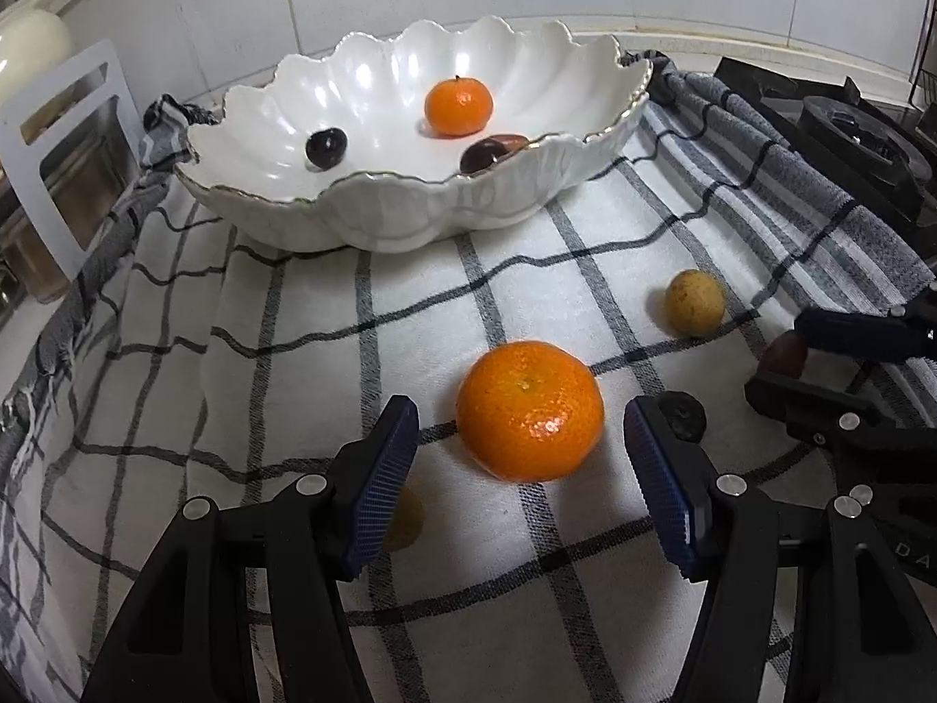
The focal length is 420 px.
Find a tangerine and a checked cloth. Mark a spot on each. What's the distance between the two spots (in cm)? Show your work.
Tangerine: at (531, 415), depth ≈ 11.2 cm
Checked cloth: at (203, 360), depth ≈ 15.5 cm
Difference in the image plane ≈ 15.1 cm
Depth difference = 15.5 - 11.2 = 4.3 cm
Total distance = sqrt(difference in the image plane^2 + depth difference^2) = sqrt(15.1^2 + 4.3^2) = 15.7 cm
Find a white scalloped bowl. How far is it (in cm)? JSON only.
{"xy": [397, 192], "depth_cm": 13.0}
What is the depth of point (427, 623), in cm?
9.5
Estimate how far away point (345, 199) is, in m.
0.128
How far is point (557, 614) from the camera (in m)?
0.098
